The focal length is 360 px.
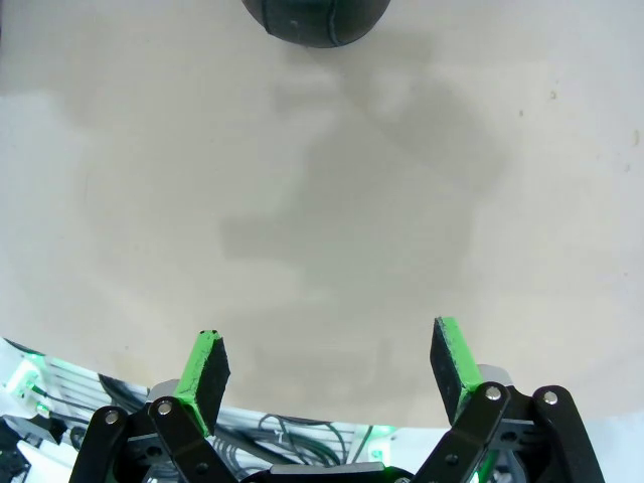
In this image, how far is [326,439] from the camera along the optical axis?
541 millimetres

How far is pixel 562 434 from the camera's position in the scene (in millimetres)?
68

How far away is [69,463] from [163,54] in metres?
0.998

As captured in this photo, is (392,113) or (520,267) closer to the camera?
(392,113)

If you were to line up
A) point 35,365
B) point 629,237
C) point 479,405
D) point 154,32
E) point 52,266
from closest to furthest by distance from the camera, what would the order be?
point 479,405
point 154,32
point 629,237
point 52,266
point 35,365

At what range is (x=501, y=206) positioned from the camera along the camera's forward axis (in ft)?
0.683

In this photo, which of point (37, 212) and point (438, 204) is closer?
point (438, 204)

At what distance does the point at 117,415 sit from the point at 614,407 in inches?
17.93

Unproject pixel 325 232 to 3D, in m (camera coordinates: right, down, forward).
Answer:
(0.002, -0.012, 0.226)

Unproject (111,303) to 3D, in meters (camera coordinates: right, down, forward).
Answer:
(-0.177, 0.043, 0.268)

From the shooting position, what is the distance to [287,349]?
27.0 cm

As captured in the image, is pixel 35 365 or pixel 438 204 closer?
pixel 438 204

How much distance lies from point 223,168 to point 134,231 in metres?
0.086

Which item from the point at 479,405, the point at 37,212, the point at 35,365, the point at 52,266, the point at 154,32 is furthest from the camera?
the point at 35,365

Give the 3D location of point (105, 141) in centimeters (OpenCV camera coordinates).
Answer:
(-14.7, -7.4, 20.8)

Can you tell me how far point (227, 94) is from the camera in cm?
19.2

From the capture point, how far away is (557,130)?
183 millimetres

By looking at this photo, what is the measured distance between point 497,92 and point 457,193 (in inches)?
2.61

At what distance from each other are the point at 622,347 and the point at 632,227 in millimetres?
128

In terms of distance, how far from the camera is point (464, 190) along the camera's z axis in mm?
206

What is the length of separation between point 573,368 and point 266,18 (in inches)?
13.64

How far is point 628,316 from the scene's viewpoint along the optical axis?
0.775 feet

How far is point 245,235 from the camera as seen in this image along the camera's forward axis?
0.231 meters
